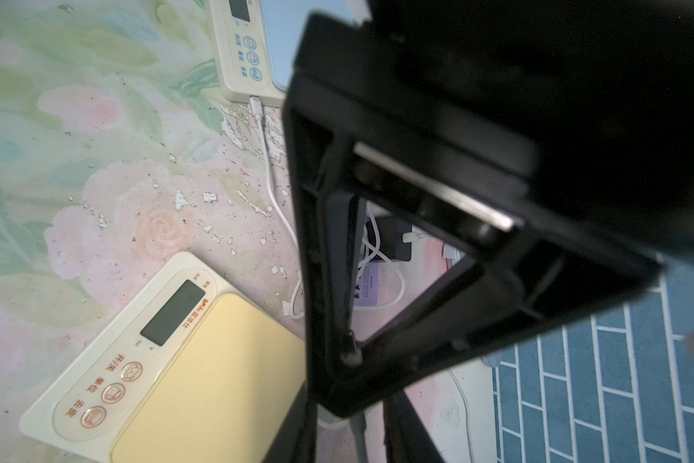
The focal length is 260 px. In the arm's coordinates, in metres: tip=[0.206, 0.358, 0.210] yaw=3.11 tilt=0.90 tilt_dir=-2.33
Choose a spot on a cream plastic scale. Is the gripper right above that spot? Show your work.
Cream plastic scale: pixel (180, 387)
Going straight down, the gripper lands at: (219, 326)
Error right in the picture ≈ -0.024 m
Error up in the picture ≈ -0.040 m
Picture right, in the arm's axes = (cos(yaw), sin(yaw)) = (cos(3.11), sin(3.11)) = (-1.000, 0.032)
Picture up, in the arm's axes = (-sin(yaw), cos(yaw)) = (-0.032, -1.000)
Move = error right · picture right + error up · picture up = -0.024 · (-1.000, 0.032) + (-0.040) · (-0.032, -1.000) = (0.025, 0.039) m
Target = tip + move = (0.206, 0.358) + (0.025, 0.039) = (0.231, 0.397) m
Distance to move = √(0.025² + 0.039²) = 0.046 m
Lined up (within 0.02 m)? 0.046 ≥ 0.02, so no
